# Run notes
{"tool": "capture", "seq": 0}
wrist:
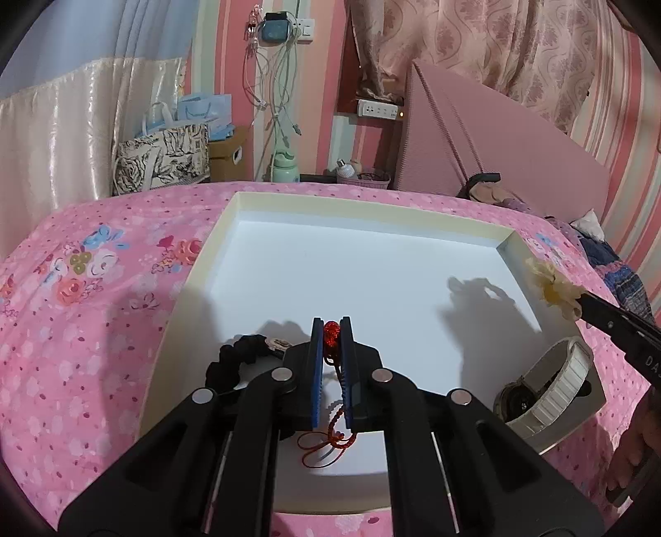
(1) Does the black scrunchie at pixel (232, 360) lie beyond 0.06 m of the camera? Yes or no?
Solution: Yes
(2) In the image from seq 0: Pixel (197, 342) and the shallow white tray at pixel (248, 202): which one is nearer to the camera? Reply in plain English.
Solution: Between pixel (197, 342) and the shallow white tray at pixel (248, 202), the one more in the foreground is pixel (197, 342).
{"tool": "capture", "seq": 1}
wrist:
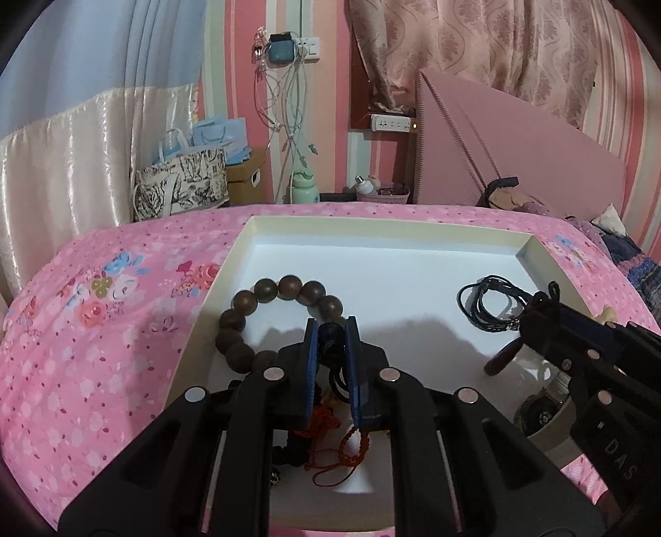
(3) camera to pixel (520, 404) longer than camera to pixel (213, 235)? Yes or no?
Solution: No
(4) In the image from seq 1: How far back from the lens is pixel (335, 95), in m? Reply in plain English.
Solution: The camera's distance to pixel (335, 95) comes out to 0.748 m.
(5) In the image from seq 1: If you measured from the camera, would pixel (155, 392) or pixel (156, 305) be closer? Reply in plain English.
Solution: From the camera's viewpoint, the closer of pixel (155, 392) and pixel (156, 305) is pixel (155, 392).
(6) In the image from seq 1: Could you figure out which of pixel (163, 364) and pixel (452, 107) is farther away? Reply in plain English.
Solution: Depth comparison of pixel (163, 364) and pixel (452, 107): the farther is pixel (452, 107).
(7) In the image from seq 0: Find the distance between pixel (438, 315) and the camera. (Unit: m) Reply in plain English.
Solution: In camera coordinates, pixel (438, 315) has a depth of 0.189 m.
